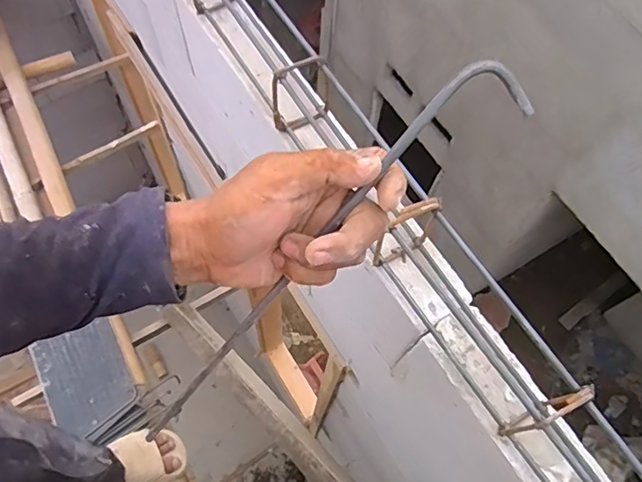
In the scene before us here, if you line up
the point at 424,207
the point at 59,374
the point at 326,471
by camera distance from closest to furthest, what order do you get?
the point at 424,207
the point at 326,471
the point at 59,374

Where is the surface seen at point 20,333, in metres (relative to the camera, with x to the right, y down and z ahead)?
(-0.190, 0.059, 0.339)

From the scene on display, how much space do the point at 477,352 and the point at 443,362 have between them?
37 millimetres

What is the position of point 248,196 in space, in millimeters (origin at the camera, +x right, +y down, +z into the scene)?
(-42, -25, 308)

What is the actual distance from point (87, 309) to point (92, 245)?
0.046 meters

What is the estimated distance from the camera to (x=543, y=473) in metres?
0.519

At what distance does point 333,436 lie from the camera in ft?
5.908

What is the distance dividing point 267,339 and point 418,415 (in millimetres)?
1600

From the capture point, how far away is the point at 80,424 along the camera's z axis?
131.3 centimetres

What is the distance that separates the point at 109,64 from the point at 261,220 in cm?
191.8

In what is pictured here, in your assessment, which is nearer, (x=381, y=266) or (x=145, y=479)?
(x=381, y=266)

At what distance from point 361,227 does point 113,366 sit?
4.052ft

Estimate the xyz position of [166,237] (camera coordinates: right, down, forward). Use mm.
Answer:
(-95, -2, 330)

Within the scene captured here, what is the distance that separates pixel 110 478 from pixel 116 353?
474 mm

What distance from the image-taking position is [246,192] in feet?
1.014

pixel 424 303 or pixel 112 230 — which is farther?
pixel 424 303

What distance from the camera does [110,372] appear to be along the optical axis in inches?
54.01

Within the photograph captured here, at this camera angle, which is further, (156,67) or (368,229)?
(156,67)

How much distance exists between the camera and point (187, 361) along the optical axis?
1375 millimetres

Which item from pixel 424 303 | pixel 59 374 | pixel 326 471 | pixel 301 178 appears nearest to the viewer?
pixel 301 178

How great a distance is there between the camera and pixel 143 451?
48.78 inches

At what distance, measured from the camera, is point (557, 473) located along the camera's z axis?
0.516 meters

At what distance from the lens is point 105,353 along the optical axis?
1.392 metres
